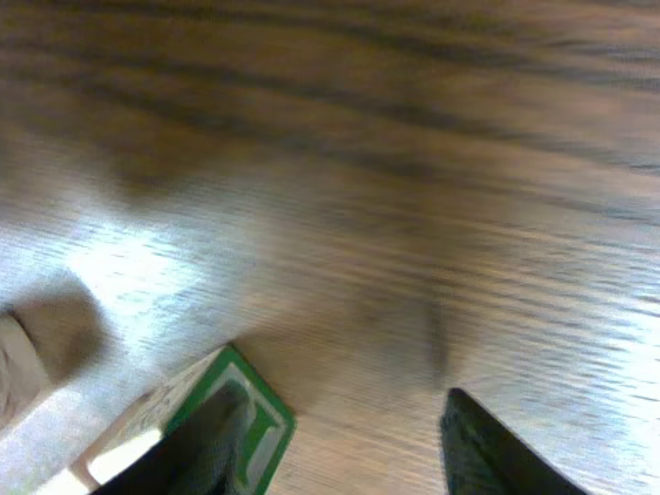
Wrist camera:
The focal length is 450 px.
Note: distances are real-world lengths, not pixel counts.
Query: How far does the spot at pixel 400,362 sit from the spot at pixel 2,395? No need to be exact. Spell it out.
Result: Twelve centimetres.
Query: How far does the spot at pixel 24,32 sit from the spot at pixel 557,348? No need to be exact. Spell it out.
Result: Thirteen centimetres.
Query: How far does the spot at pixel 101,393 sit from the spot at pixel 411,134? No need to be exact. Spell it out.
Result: Thirteen centimetres.
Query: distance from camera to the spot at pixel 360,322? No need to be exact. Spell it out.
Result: Ten centimetres.
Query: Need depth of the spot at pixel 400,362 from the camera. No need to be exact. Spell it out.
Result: Ten centimetres.
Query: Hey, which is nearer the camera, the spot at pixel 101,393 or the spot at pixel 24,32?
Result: The spot at pixel 24,32.
